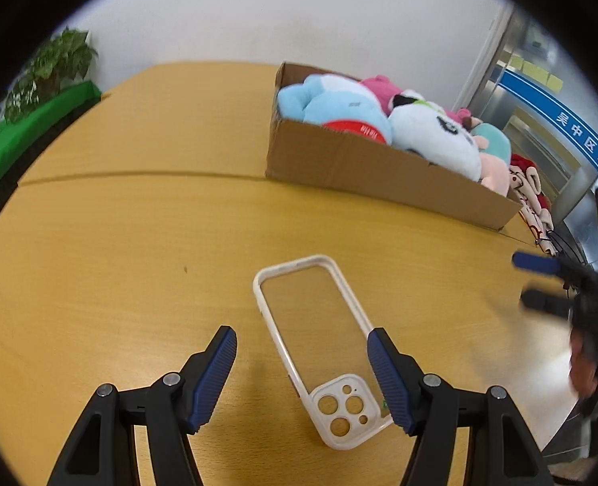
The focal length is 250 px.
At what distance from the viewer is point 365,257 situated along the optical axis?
23.6 cm

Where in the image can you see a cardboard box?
[380, 167]

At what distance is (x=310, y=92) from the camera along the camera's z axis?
273 mm

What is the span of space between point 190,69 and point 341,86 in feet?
2.056

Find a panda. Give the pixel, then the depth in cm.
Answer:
(432, 135), 24.9 cm

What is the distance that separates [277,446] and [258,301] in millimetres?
110

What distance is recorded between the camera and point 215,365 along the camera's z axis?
85mm

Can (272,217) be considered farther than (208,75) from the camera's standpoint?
No

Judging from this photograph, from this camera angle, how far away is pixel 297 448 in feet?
0.399

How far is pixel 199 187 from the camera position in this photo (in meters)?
0.246

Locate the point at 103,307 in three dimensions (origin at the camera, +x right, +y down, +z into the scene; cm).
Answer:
(-16.1, 4.8, 14.9)

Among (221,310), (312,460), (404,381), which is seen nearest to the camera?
(404,381)

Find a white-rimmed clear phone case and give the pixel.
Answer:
(320, 340)

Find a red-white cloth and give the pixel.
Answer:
(528, 184)

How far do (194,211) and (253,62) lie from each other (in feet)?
2.701

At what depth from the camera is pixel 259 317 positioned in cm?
17.8

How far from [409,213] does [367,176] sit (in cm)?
8.2

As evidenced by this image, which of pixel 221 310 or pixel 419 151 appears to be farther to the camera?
pixel 419 151

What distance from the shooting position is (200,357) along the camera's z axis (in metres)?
0.086

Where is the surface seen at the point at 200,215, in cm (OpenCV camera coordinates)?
(-9.6, -2.8, 22.5)

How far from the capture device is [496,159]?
299 millimetres
